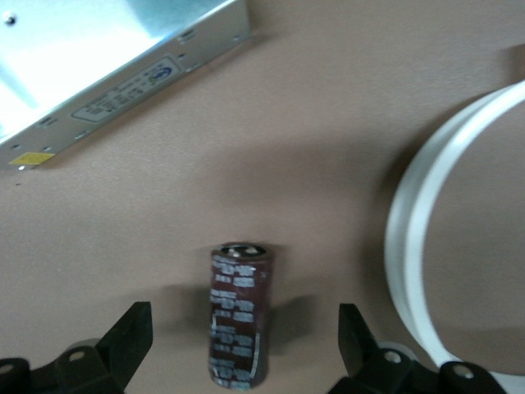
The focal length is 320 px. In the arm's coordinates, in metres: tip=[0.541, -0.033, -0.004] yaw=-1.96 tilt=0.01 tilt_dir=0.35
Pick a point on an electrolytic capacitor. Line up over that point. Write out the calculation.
Electrolytic capacitor: at (240, 317)
Spot straight below the gripper: (245, 320)
Offset right in the image ~ 0.000 m
Offset up in the image ~ 0.013 m
Image right, in the arm's axes = (cos(yaw), sin(yaw)) = (cos(-1.96), sin(-1.96)) = (-0.379, -0.925)
Image up, in the arm's axes = (-sin(yaw), cos(yaw)) = (0.925, -0.379)
Move = offset right * image right + offset up * image up = 0.000 * (-0.379, -0.925) + 0.013 * (0.925, -0.379) = (0.012, -0.005) m
Target = tip + move = (0.541, -0.033) + (0.012, -0.005) = (0.553, -0.038) m
Length of the move = sqrt(0.012**2 + (-0.005)**2) = 0.013 m
Lined up before moving (within 0.02 m)? 0.013 < 0.02, so yes
